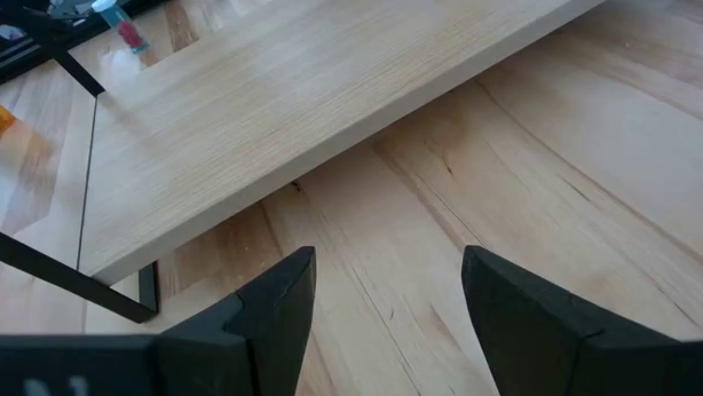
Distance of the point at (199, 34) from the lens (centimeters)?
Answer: Looks like 46.8 cm.
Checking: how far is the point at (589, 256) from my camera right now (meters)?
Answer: 0.155 m.
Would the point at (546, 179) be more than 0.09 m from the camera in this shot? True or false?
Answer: True
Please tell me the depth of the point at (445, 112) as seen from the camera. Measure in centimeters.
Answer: 23.7 cm, roughly.
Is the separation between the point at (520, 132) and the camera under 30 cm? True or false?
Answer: True
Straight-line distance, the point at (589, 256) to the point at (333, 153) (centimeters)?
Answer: They're about 12.6 cm apart.
